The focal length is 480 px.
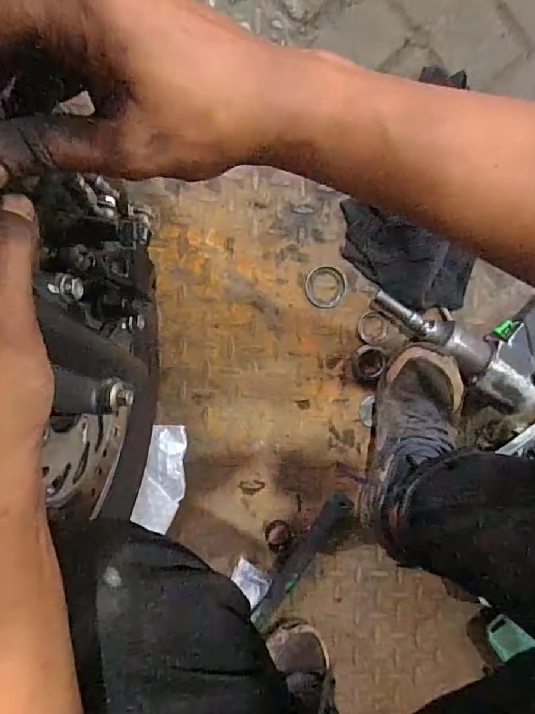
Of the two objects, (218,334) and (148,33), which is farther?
(218,334)

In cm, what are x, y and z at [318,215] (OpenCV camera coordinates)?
(6.5, -18.0, 60.5)

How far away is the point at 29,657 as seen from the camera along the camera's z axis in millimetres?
203

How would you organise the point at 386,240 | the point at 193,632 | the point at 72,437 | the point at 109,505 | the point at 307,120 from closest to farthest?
the point at 307,120, the point at 193,632, the point at 72,437, the point at 109,505, the point at 386,240

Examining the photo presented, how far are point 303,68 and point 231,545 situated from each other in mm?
577

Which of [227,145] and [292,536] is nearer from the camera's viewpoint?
[227,145]

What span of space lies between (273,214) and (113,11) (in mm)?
445

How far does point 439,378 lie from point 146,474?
0.37 metres

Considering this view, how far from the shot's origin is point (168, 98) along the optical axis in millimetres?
178

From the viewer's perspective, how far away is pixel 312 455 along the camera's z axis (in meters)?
0.64

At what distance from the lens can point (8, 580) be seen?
0.650 feet

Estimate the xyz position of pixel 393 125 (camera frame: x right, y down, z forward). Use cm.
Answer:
(5.0, -9.2, 18.9)

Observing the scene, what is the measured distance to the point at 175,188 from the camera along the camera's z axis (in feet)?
1.89

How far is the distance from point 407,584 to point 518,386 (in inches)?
12.54

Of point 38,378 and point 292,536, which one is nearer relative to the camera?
point 38,378

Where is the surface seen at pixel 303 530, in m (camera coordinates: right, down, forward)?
(0.050, 0.236, 0.646)

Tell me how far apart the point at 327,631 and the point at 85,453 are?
474 mm

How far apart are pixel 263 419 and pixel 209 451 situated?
0.08 m

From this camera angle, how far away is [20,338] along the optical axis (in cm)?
19.1

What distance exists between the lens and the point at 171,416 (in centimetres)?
61.6

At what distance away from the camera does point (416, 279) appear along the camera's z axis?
584mm

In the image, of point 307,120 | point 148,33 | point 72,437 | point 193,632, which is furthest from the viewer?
point 72,437

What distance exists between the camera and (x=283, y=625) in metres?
0.64
